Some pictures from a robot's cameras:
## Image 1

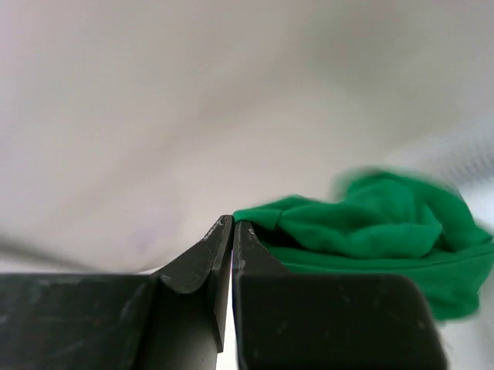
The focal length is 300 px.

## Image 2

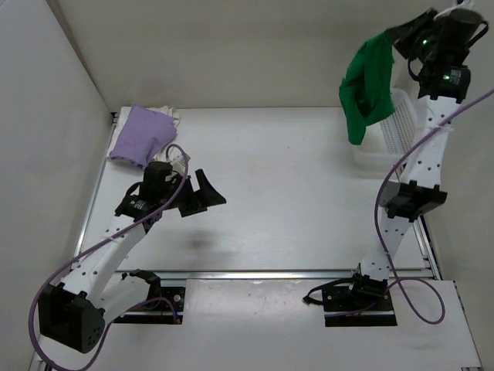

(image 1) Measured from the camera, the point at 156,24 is 0.327m away.
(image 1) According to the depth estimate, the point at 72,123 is 0.436m from the camera.
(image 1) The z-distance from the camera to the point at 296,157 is 0.487m.
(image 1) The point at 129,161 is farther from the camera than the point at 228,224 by 0.374m.
